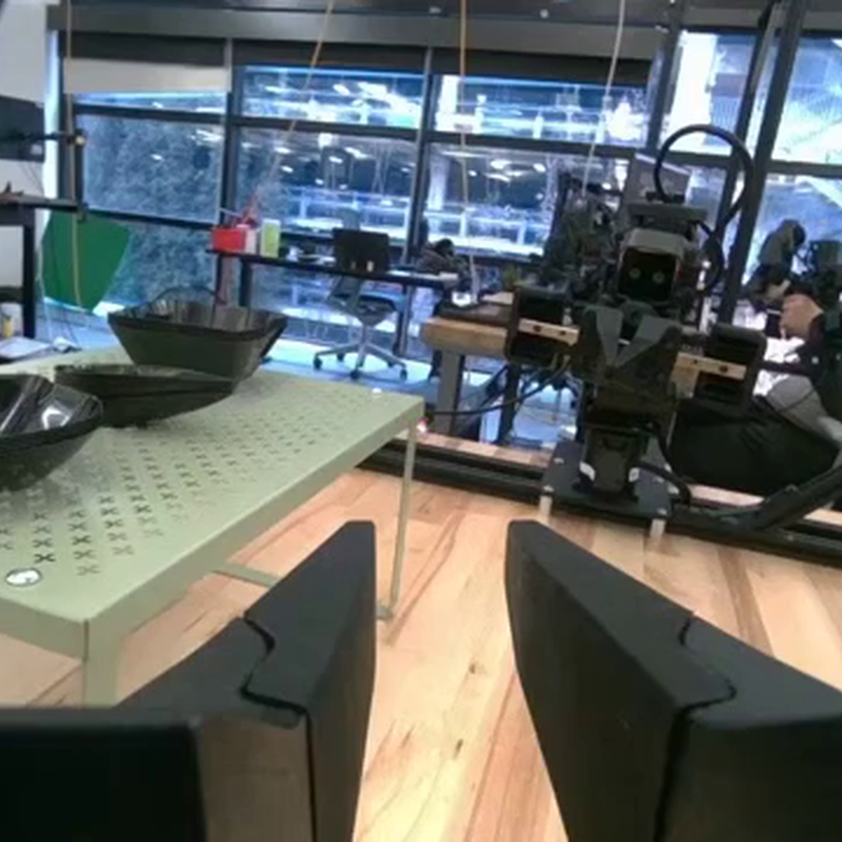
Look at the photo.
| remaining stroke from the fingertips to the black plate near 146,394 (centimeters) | 23.3 |
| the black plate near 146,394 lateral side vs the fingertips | left |
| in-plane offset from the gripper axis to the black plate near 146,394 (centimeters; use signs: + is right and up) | (-11.6, -4.8) |
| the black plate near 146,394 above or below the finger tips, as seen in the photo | above |
